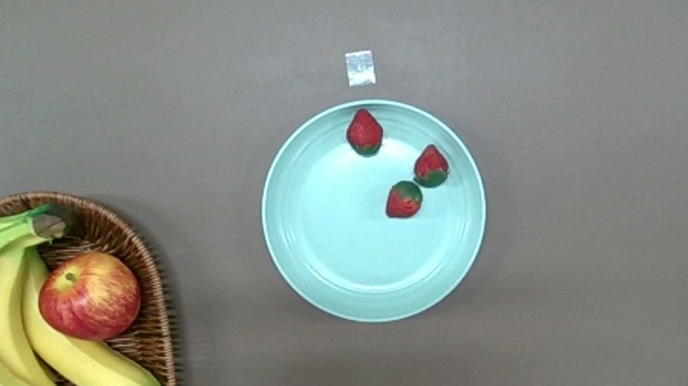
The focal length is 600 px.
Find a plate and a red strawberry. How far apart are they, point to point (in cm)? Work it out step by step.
Plate: at (365, 265), depth ≈ 54.9 cm
Red strawberry: at (365, 135), depth ≈ 51.1 cm
Offset in the image plane ≈ 11.5 cm
Depth offset = 54.9 - 51.1 = 3.8 cm
Total distance = sqrt(offset in the image plane^2 + depth offset^2) = sqrt(11.5^2 + 3.8^2) = 12.1 cm
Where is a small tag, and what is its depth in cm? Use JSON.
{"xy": [357, 62], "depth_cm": 53.5}
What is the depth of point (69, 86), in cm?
53.5
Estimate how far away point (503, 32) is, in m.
0.533
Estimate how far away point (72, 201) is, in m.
0.514
